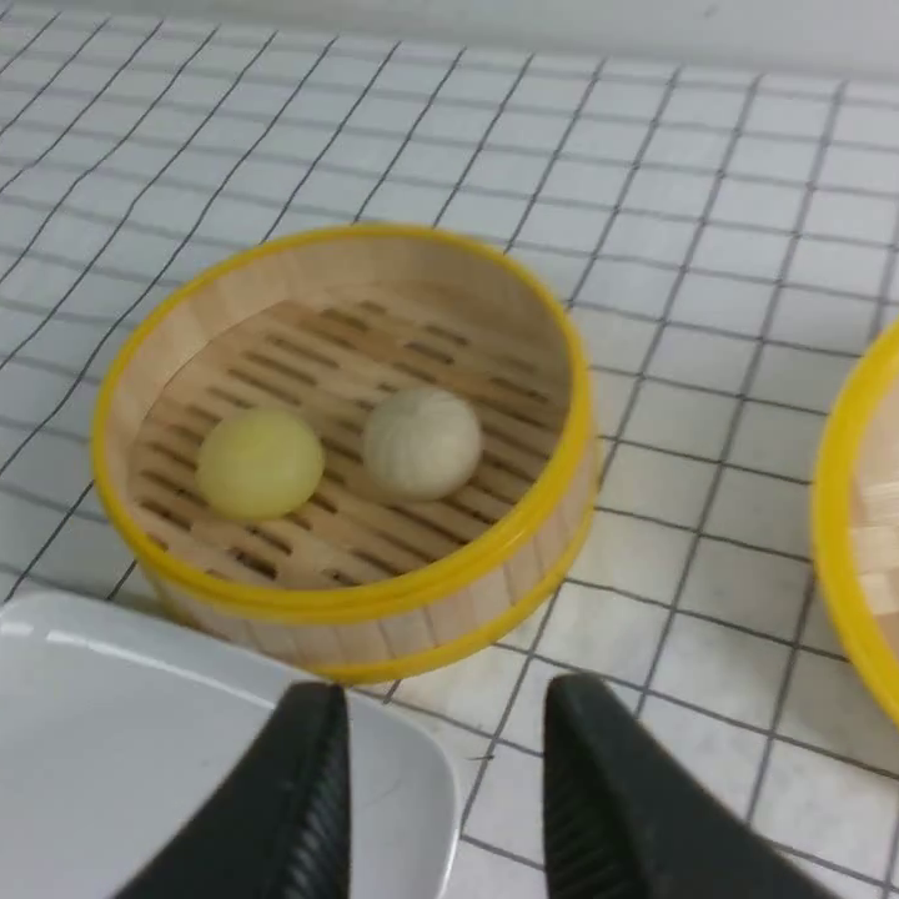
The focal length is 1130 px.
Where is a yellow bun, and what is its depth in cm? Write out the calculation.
Location: (259, 457)
Edge pixels: (197, 464), (324, 464)
Size in pixels = 324 - 197 = 127 px
Real size: about 5.5 cm
Depth = focal length * real size / size in pixels = 1130 * 5.5 / 127 = 48.9 cm
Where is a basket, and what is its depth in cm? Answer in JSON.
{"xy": [370, 588], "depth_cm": 42.7}
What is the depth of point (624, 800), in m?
0.089
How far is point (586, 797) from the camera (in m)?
0.095
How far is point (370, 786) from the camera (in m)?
0.438
